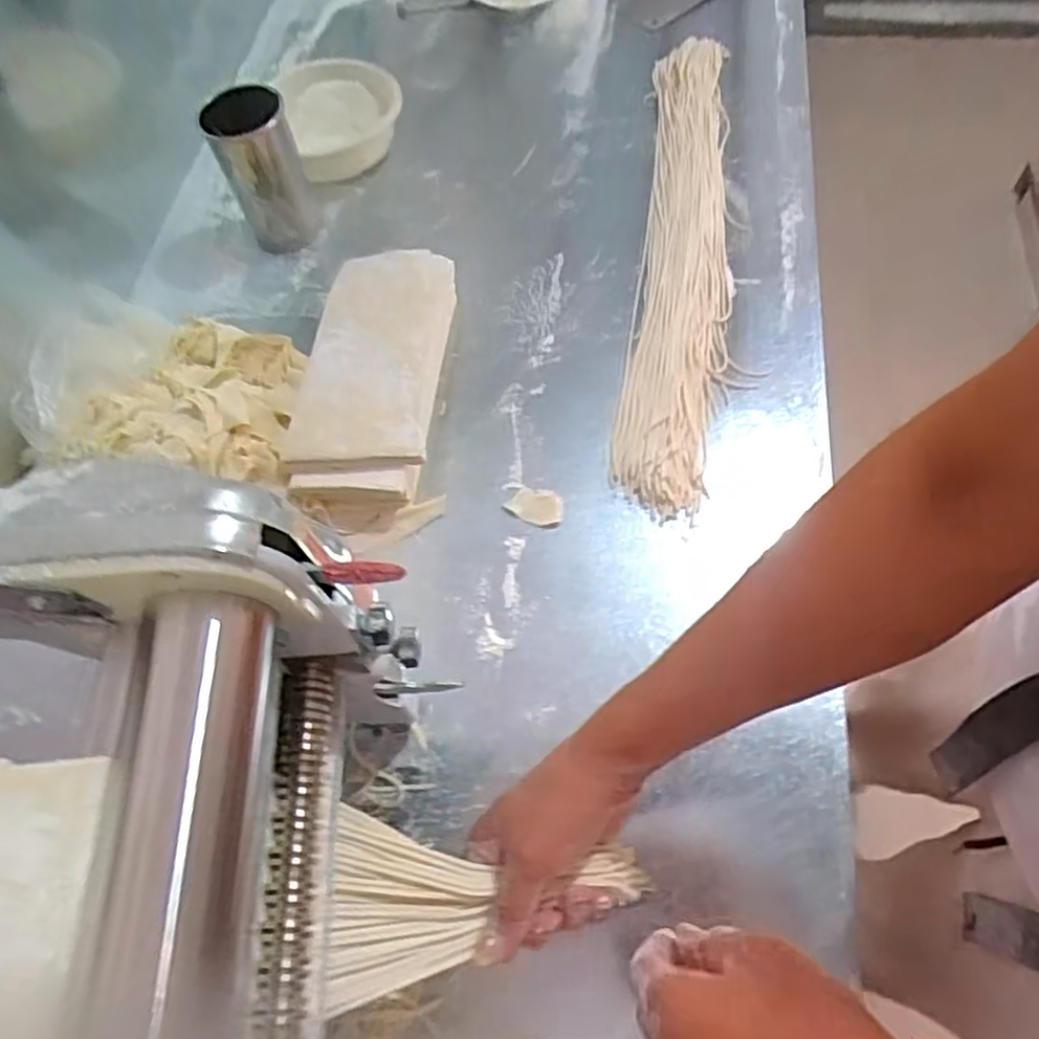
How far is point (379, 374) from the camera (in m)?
0.726
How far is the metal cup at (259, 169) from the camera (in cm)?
86.2
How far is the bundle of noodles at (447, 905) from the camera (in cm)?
46.4
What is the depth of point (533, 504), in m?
0.716
